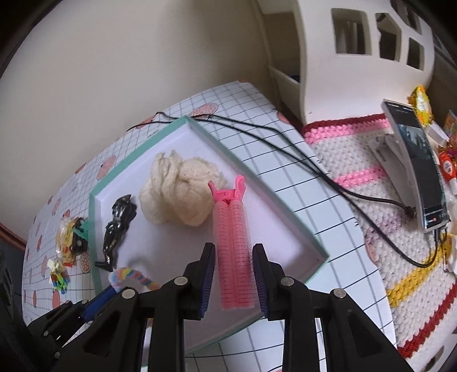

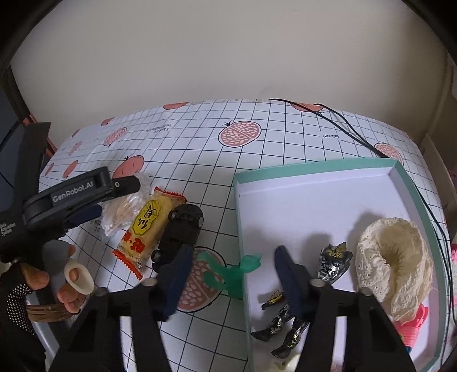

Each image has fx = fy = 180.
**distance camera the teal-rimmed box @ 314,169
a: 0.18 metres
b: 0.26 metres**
a

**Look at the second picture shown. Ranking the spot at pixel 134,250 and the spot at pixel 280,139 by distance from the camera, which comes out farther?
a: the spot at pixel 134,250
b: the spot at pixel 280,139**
b

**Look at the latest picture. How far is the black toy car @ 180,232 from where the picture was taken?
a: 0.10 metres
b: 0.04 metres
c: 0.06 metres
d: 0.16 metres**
d

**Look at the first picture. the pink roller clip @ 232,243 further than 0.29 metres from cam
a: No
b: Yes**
a

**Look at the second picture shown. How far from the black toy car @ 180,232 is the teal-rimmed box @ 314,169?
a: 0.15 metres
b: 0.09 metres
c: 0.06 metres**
a

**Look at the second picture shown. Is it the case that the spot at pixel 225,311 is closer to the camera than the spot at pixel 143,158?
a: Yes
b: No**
a

